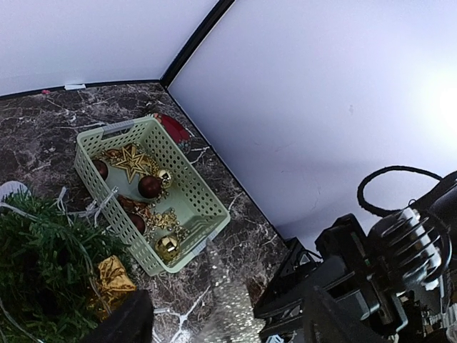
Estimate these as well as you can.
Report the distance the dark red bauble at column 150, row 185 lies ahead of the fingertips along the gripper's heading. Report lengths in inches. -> Approximately 14.4 in.
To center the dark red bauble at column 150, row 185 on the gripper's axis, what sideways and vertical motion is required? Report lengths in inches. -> It's 5.9 in to the left and 5.2 in down in the gripper's frame.
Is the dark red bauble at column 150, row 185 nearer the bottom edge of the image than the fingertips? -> No.
